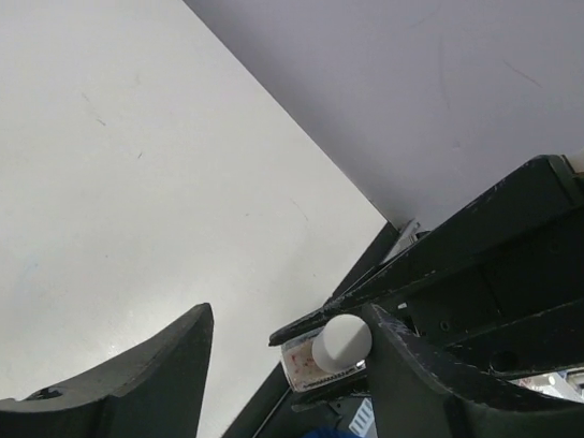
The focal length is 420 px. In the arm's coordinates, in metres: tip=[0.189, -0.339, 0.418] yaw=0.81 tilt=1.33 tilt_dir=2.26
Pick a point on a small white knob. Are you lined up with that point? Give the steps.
Small white knob: at (342, 345)
Going straight down, the gripper lands at: (129, 406)
Gap right in the picture: about 0.018 m
Gap up in the picture: about -0.012 m, ignoring height (the point only appears above the landing spot because of the viewpoint)
Picture right, in the arm's axes = (cos(yaw), sin(yaw)) = (cos(0.81), sin(0.81)) = (0.689, 0.724)
Picture up, in the arm's axes = (-sin(yaw), cos(yaw)) = (-0.724, 0.689)
Move = gap right * picture right + gap up * picture up = 0.018 * (0.689, 0.724) + (-0.012) * (-0.724, 0.689) = (0.021, 0.005) m
Goal = tip + move = (0.189, -0.339) + (0.021, 0.005) = (0.210, -0.334) m
Length of the move = sqrt(0.021^2 + 0.005^2) = 0.022 m
Lined up (within 0.02 m)? 0.022 >= 0.02, so no
